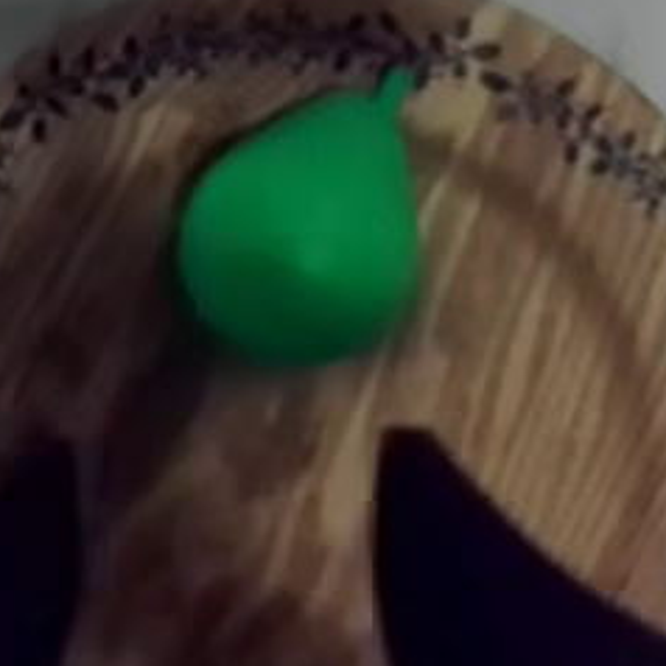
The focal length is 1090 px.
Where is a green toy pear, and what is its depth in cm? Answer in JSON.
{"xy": [298, 228], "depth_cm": 28.0}
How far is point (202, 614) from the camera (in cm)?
32.7
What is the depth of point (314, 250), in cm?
28.1
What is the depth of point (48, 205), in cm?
32.7
